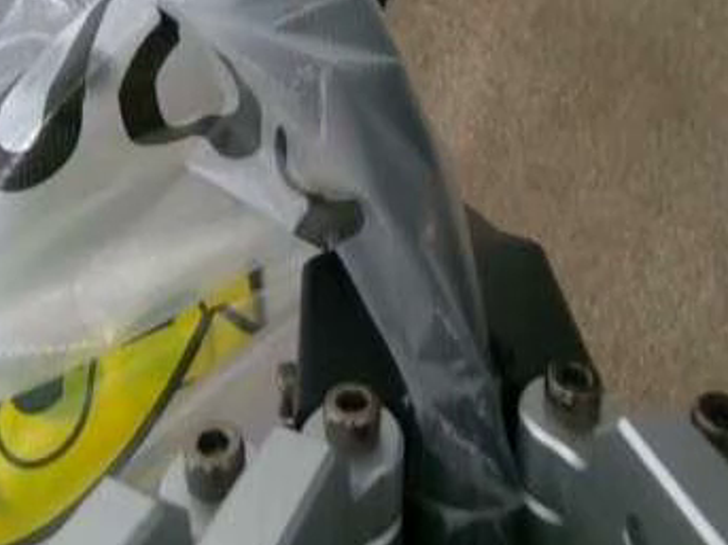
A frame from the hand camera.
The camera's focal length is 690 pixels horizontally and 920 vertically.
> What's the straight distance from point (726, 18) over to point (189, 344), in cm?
distance from point (726, 18) to point (189, 344) is roughly 39.3 centimeters
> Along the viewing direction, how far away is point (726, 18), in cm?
Along the camera's viewing axis, point (726, 18) is 40.8 centimeters out.
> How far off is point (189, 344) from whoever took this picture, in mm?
The range from the camera to point (189, 344) is 128 millimeters.
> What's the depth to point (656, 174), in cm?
The estimated depth of point (656, 174) from the camera is 41.8 centimeters.
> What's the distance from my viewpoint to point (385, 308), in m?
The distance between the lens and point (385, 308) is 0.098 meters.
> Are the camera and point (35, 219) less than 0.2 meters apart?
yep
